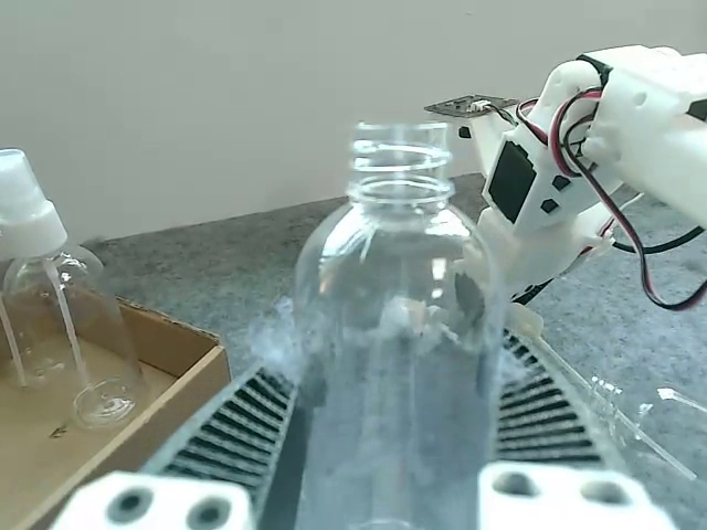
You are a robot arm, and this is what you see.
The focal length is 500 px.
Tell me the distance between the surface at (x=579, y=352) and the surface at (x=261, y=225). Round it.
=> ~27 centimetres
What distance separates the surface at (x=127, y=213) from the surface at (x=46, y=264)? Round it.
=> ~21 centimetres
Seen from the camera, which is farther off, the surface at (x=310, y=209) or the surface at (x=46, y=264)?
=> the surface at (x=310, y=209)
